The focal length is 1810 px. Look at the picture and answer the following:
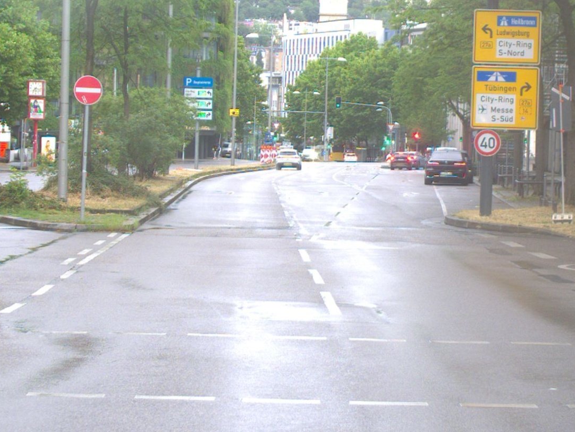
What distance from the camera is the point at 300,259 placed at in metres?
27.6

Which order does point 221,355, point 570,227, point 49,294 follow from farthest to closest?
point 570,227 > point 49,294 > point 221,355

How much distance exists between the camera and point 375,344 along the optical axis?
1558cm

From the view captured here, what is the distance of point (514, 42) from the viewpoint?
4082 cm

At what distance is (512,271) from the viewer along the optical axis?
86.4 ft

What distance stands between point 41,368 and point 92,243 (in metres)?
18.1

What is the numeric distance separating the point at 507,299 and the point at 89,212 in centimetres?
2081

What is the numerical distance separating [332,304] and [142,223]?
1802 cm

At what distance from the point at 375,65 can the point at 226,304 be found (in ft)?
73.2

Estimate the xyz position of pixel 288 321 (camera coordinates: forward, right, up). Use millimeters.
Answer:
(17445, 11, -1003)

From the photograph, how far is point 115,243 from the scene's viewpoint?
103ft

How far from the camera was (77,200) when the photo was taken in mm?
41528

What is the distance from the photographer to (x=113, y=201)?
145 ft

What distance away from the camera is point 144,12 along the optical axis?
57.6 meters

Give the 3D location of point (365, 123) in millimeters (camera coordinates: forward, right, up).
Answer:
(41088, 1779, 2088)

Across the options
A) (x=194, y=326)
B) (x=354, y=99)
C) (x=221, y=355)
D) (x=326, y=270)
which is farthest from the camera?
(x=354, y=99)

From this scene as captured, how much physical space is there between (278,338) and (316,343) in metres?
0.58

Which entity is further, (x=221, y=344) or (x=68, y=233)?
(x=68, y=233)

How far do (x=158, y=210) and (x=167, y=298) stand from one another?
910 inches

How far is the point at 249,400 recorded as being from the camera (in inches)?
456

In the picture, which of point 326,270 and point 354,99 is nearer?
point 326,270

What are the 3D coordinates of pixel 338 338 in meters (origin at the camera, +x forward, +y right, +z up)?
(15.80, 0.44, -1.06)
